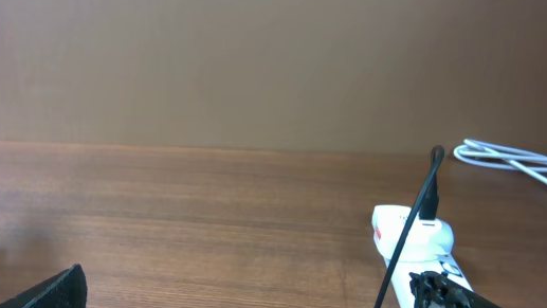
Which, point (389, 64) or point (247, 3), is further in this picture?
point (389, 64)

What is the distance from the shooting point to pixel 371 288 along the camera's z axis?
34.3cm

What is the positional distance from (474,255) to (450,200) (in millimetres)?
118

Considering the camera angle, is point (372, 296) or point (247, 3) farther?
point (247, 3)

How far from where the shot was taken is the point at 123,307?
1.000 feet

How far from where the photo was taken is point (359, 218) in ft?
1.492

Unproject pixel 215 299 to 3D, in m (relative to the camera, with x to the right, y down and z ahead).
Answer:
(-0.056, 0.138, 0.320)

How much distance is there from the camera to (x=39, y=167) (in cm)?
54.7

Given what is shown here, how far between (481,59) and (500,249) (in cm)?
31.6

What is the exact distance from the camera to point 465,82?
59.0 cm

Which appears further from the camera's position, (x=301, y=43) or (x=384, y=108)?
(x=384, y=108)

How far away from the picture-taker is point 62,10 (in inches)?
21.47

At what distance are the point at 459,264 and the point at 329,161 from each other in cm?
26.9

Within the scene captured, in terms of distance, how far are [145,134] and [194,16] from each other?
0.770ft

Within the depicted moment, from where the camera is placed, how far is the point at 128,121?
0.625 metres

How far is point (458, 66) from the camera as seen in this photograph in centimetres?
57.8

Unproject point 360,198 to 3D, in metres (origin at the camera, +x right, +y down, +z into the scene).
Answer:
(0.123, 0.064, 0.500)

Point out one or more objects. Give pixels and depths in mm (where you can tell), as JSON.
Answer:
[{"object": "socket", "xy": [422, 249], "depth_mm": 339}, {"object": "black cable", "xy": [391, 263]}]
